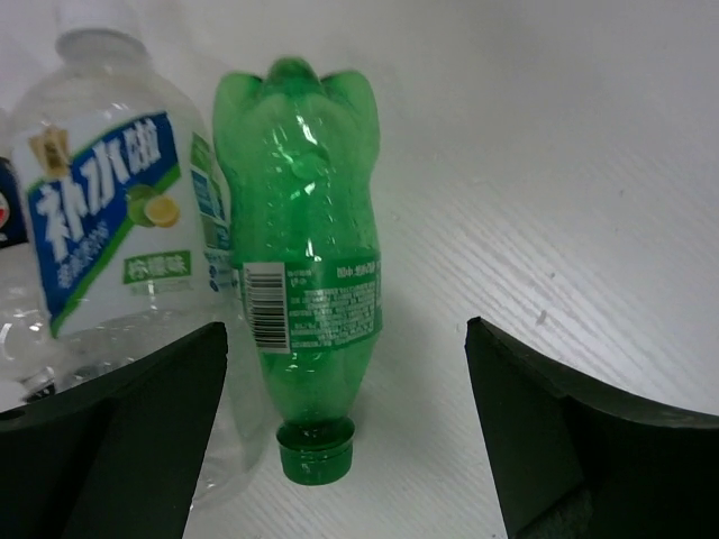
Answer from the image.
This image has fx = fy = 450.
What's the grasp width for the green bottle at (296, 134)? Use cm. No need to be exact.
5 cm
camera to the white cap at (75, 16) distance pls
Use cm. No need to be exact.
17 cm
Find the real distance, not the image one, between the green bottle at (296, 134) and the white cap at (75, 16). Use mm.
101 mm
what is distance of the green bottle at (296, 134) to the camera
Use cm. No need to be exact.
15 cm
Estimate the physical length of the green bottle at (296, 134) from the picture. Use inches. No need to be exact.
6 in
